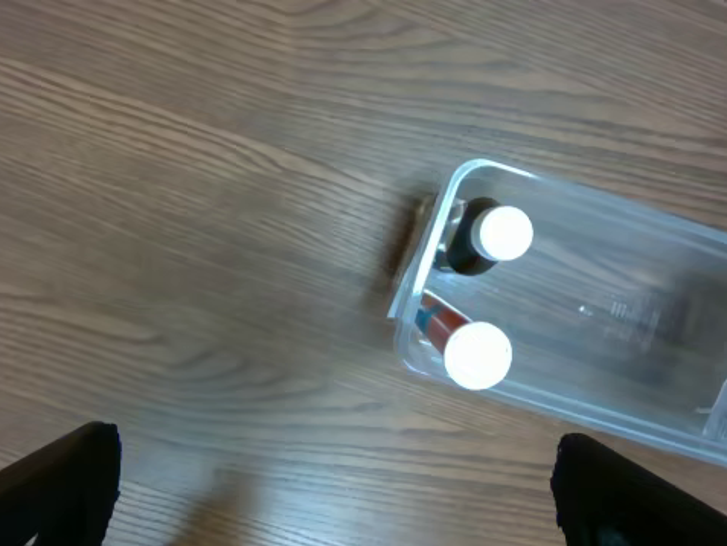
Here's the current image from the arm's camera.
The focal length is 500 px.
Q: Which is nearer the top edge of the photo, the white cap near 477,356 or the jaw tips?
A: the white cap near 477,356
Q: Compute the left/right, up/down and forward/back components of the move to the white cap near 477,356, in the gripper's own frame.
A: right 7.1 centimeters, then down 7.2 centimeters, then forward 13.3 centimeters
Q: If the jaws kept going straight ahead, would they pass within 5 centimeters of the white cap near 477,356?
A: no
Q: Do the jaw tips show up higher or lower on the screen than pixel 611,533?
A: higher
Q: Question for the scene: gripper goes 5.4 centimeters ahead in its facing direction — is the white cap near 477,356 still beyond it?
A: yes
